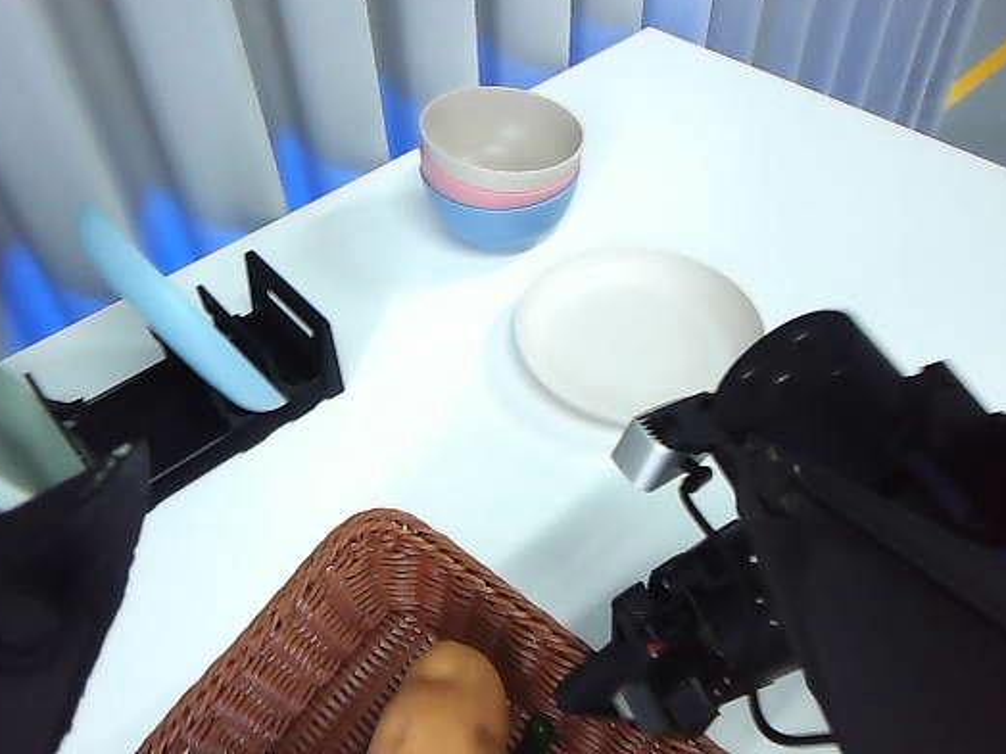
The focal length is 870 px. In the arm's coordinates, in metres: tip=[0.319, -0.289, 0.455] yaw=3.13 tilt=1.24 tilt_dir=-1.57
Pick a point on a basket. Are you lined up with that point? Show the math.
Basket: pixel (338, 641)
Going straight down, the gripper lands: below the picture
Error right in the picture ≈ -0.083 m
Error up in the picture ≈ 0.179 m
Picture right, in the arm's axes = (cos(yaw), sin(yaw)) = (cos(3.13), sin(3.13)) = (-1.000, 0.012)
Picture up, in the arm's axes = (-sin(yaw), cos(yaw)) = (-0.012, -1.000)
Move = error right * picture right + error up * picture up = -0.083 * (-1.000, 0.012) + 0.179 * (-0.012, -1.000) = (0.081, -0.180) m
Goal = tip + move = (0.319, -0.289) + (0.081, -0.180) = (0.400, -0.469) m
Distance to move = sqrt(0.081^2 + (-0.180)^2) = 0.197 m
Lined up (within 0.02 m)? 0.197 >= 0.02, so no
